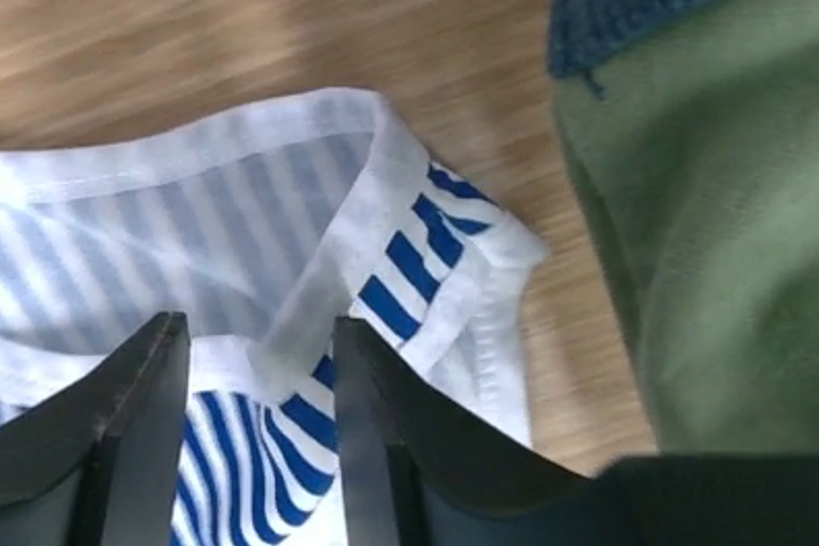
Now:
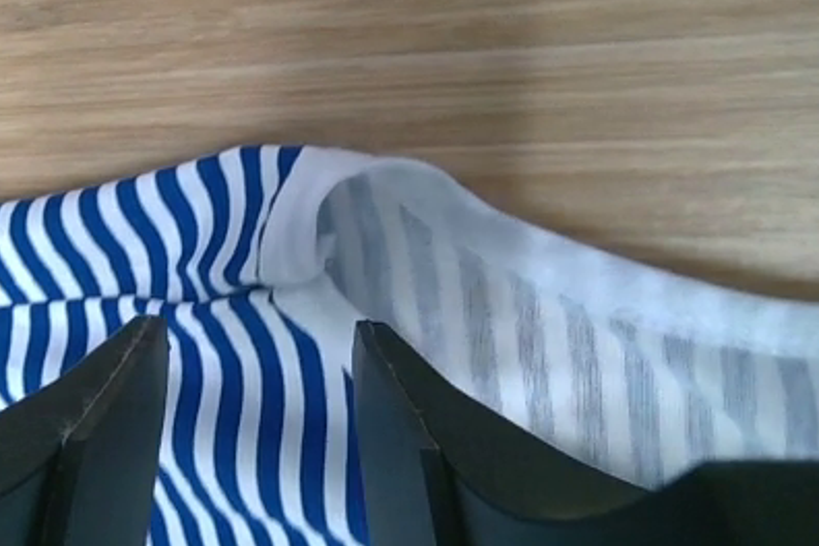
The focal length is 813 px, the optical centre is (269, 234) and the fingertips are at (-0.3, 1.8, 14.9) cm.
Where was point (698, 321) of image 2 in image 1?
[87, 179]
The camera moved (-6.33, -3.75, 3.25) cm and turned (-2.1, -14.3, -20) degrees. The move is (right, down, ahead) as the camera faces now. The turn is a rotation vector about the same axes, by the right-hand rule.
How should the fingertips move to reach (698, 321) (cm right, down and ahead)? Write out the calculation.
Same point in image 1: (87, 179)
Lens distortion: small
With the camera's turn undone = (87, 179) rotated by (2.1, 14.3, 20) degrees = (323, 128)
Shift in x = 323 - 698 = -375 px
Pixels from centre = 323 - 269 = 54 px
Depth = (focal length · move right - pixels from centre · move ahead) / shift = (813 · (-6.33) - 54 · 3.25) / (-375) = (-5146.29 - 175.5) / (-375) = -5321.79 / (-375) = 14.2 cm
Right of the camera = (x - centre x) · depth / focal length = (698 - 269) · 14.2 / 813 = 7.5 cm
Down from the camera = (y - centre y) · depth / focal length = (321 - 234) · 14.2 / 813 = 1.5 cm
From the fingertips = (right, down, depth) - fingertips = (7.5, 1.5, 14.2) - (-0.3, 1.8, 14.9) = (7.8, -0.3, -0.7) cm
Between the fingers? no
